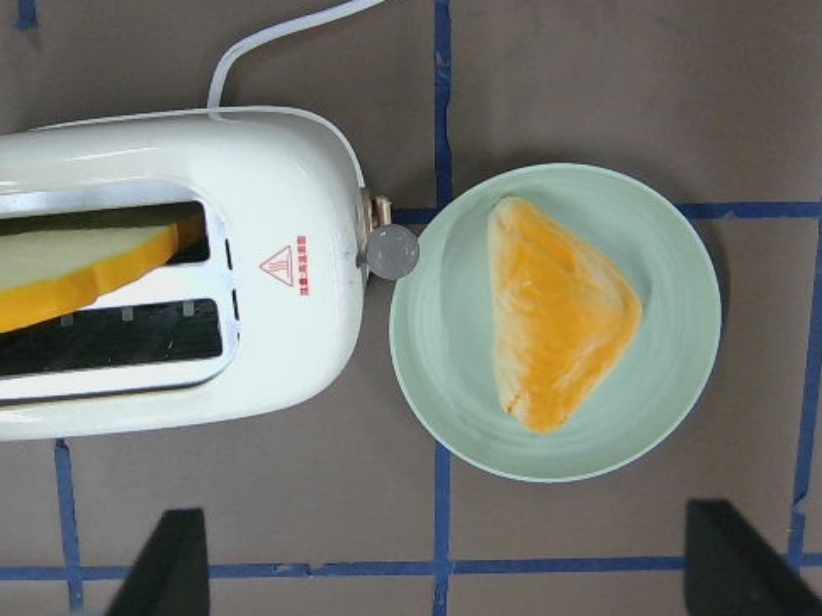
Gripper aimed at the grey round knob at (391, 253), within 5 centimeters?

yes

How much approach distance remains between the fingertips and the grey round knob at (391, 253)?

7.5 inches

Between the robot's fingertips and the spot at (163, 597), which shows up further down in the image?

the spot at (163, 597)

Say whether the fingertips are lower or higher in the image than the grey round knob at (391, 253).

lower

